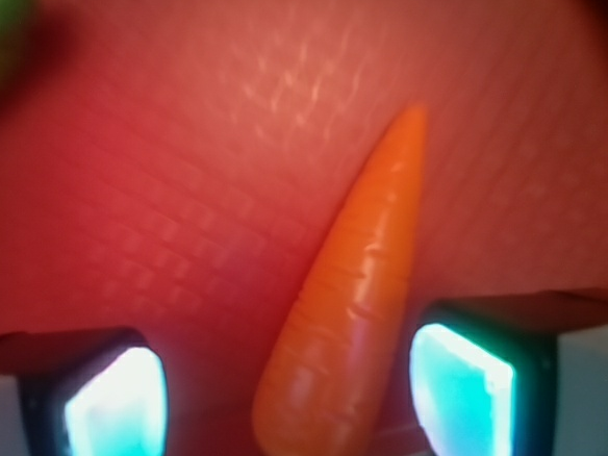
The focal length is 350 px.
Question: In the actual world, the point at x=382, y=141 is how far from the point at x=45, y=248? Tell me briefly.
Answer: approx 9.9 cm

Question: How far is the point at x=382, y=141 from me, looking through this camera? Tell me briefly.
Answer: It's about 9.0 cm away.

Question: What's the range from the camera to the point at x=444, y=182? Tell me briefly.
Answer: Somewhere near 9.7 cm.

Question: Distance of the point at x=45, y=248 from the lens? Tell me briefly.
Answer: Estimated at 9.3 cm.

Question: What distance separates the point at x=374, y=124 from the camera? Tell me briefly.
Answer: Looks like 9.4 cm.

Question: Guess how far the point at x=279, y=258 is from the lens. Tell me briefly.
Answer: The camera is 9.6 cm from the point at x=279, y=258.

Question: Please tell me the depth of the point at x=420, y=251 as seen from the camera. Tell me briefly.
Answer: Depth: 9.8 cm.

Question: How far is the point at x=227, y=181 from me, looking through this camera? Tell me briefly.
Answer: Looks like 9.4 cm.

